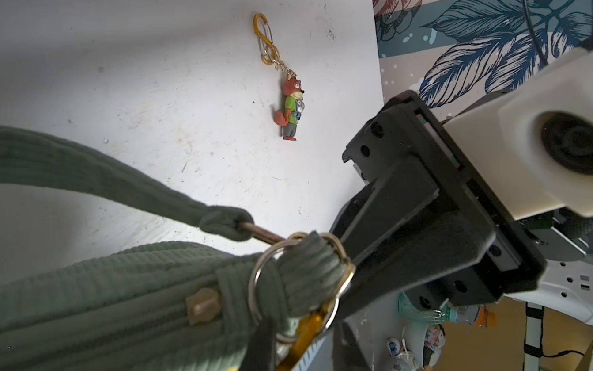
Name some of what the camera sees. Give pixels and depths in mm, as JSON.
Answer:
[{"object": "fox charm", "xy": [291, 107], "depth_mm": 366}]

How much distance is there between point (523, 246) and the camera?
0.13 metres

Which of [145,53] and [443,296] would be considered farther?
[145,53]

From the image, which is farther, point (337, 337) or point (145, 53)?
point (145, 53)

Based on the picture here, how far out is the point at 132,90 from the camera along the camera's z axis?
0.759 ft

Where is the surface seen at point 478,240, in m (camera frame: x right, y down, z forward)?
(0.075, 0.021, 0.121)

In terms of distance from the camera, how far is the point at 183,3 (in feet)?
0.84

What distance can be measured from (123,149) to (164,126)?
0.121 feet

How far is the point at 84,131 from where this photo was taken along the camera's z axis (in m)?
0.21

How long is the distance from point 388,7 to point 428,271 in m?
0.66

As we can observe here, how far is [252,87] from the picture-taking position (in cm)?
33.3

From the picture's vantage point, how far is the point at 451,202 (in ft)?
0.42

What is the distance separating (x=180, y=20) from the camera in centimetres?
25.6

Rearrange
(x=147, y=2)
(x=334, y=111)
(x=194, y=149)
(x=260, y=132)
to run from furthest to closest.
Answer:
(x=334, y=111) → (x=260, y=132) → (x=194, y=149) → (x=147, y=2)

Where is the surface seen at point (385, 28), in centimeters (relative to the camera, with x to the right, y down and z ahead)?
(20.3, -33.6, 64.7)

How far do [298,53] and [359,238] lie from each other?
32.7 cm

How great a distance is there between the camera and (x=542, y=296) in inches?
13.59

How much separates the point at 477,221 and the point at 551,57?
0.59 metres
